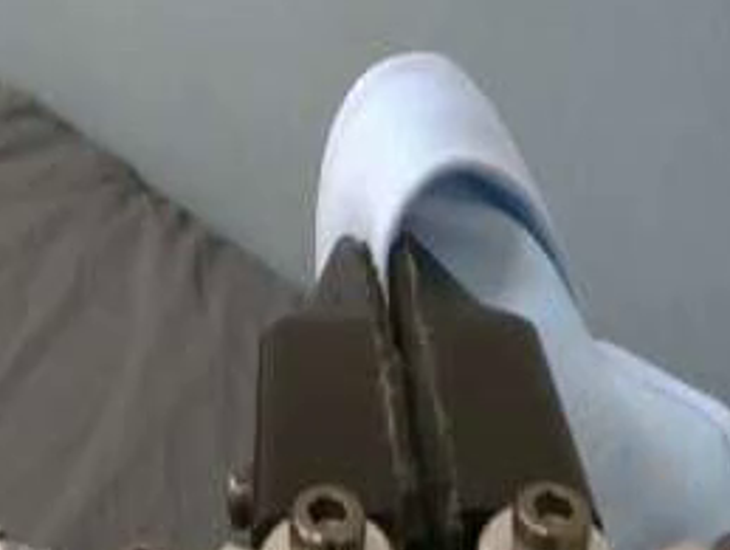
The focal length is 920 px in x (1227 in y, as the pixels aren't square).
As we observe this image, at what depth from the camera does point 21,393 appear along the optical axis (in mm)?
704

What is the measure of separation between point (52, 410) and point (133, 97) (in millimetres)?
333

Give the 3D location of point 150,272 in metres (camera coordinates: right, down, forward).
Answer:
(-0.192, -0.001, 0.813)

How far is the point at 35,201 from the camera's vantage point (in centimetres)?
88.7

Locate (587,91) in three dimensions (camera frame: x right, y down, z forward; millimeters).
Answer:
(141, -87, 602)

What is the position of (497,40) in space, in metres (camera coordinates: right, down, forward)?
(0.089, -0.118, 0.635)

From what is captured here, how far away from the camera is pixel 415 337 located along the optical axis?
119 millimetres

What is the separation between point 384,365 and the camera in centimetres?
11.5

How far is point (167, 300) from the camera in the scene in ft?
2.58

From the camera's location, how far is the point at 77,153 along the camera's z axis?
3.156ft

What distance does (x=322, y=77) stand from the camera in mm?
752

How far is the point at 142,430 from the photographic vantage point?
67.4 cm

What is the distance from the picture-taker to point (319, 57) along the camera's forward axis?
0.75 metres
